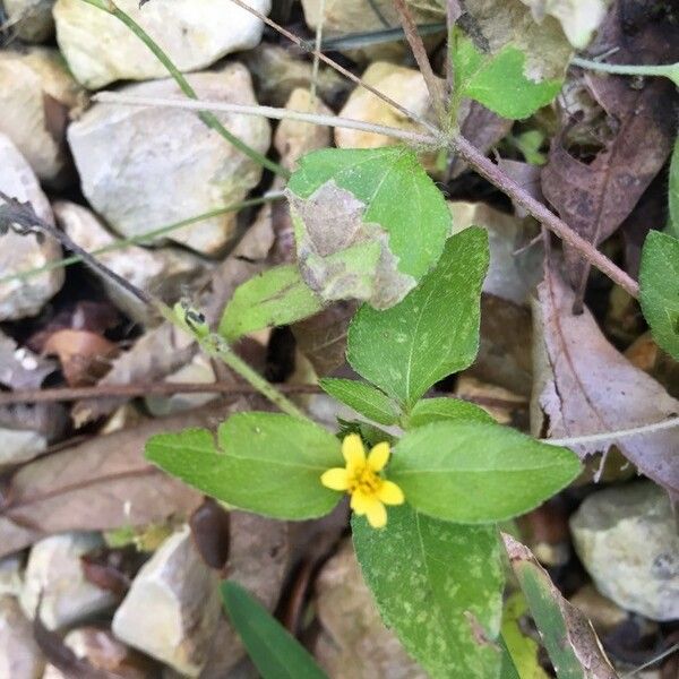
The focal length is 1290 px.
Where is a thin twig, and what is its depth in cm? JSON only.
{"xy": [266, 112], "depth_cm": 27.6}
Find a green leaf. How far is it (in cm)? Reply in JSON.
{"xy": [255, 464], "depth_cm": 26.1}
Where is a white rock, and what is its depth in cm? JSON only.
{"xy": [170, 161], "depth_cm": 35.9}
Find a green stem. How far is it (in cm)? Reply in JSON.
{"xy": [229, 358], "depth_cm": 31.1}
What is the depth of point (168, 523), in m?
0.374
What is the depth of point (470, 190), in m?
0.353
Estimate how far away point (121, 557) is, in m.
0.380
